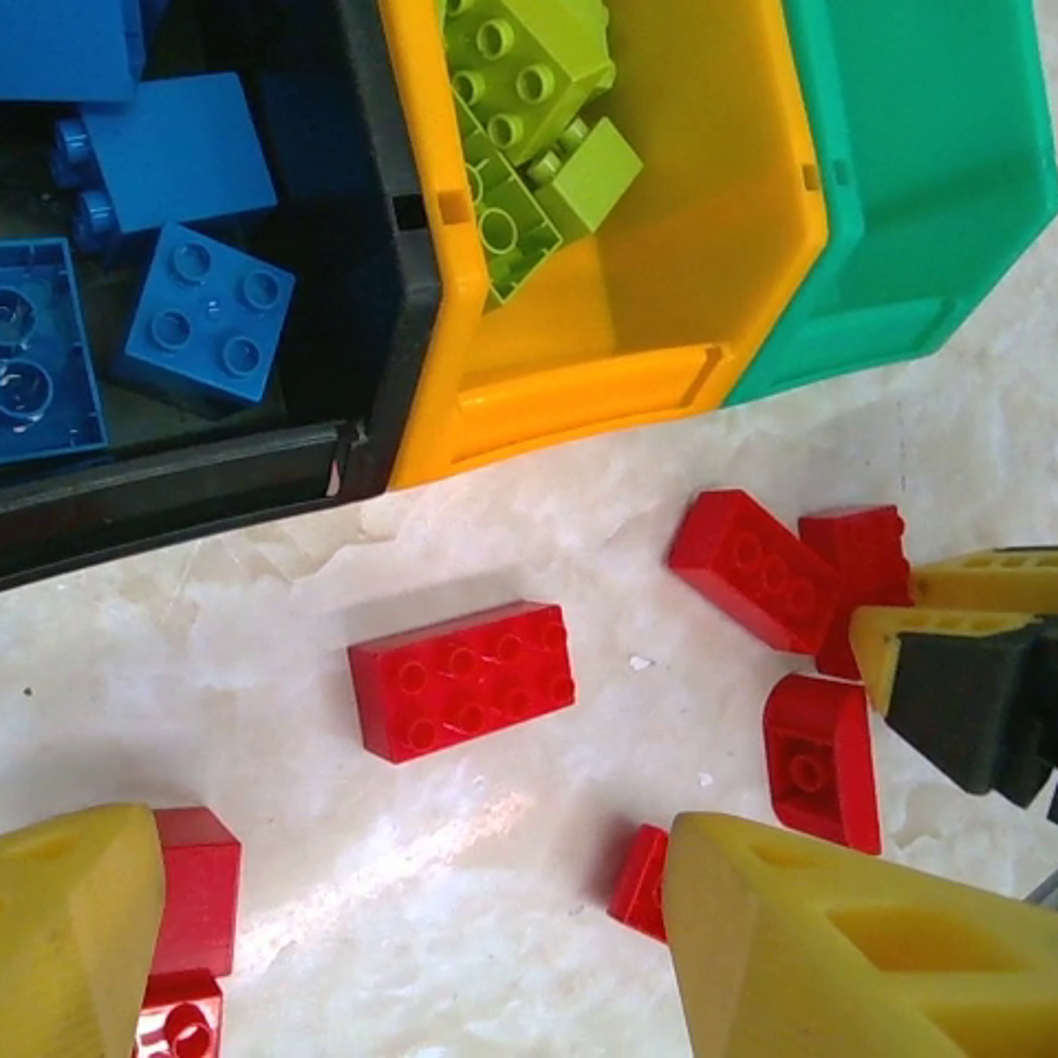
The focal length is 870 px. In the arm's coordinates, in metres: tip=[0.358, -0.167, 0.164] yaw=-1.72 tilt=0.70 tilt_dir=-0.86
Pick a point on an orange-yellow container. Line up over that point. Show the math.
Orange-yellow container: pixel (686, 375)
Where the gripper would land: (133, 694)
Error right in the image ≈ 0.149 m
Error up in the image ≈ 0.091 m
Image right, in the arm's axes = (cos(yaw), sin(yaw)) = (cos(-1.72), sin(-1.72)) = (-0.149, -0.989)
Image up, in the arm's axes = (-sin(yaw), cos(yaw)) = (0.989, -0.149)
Move = error right × image right + error up × image up = 0.149 × (-0.149, -0.989) + 0.091 × (0.989, -0.149) = (0.068, -0.161) m
Target = tip + move = (0.358, -0.167) + (0.068, -0.161) = (0.426, -0.328) m
Distance to move = √(0.068² + (-0.161)²) = 0.175 m
Lined up before the move (within 0.02 m)? 0.175 ≥ 0.02, so no
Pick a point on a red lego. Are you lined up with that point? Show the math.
Red lego: pixel (461, 679)
Where the gripper would land: (133, 694)
Error right in the image ≈ 0.087 m
Error up in the image ≈ 0.002 m
Image right, in the arm's axes = (cos(yaw), sin(yaw)) = (cos(-1.72), sin(-1.72)) = (-0.149, -0.989)
Image up, in the arm's axes = (-sin(yaw), cos(yaw)) = (0.989, -0.149)
Move = error right × image right + error up × image up = 0.087 × (-0.149, -0.989) + 0.002 × (0.989, -0.149) = (-0.011, -0.086) m
Target = tip + move = (0.358, -0.167) + (-0.011, -0.086) = (0.347, -0.253) m
Distance to move = √((-0.011)² + (-0.086)²) = 0.087 m
Lined up (within 0.02 m)? 0.087 ≥ 0.02, so no
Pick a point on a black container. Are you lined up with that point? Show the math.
Black container: pixel (113, 519)
Where the gripper would land: (133, 694)
Error right in the image ≈ -0.012 m
Error up in the image ≈ 0.043 m
Image right, in the arm's axes = (cos(yaw), sin(yaw)) = (cos(-1.72), sin(-1.72)) = (-0.149, -0.989)
Image up, in the arm's axes = (-sin(yaw), cos(yaw)) = (0.989, -0.149)
Move = error right × image right + error up × image up = -0.012 × (-0.149, -0.989) + 0.043 × (0.989, -0.149) = (0.044, 0.005) m
Target = tip + move = (0.358, -0.167) + (0.044, 0.005) = (0.402, -0.162) m
Distance to move = √(0.044² + 0.005²) = 0.044 m
Lined up (within 0.02 m)? 0.044 ≥ 0.02, so no
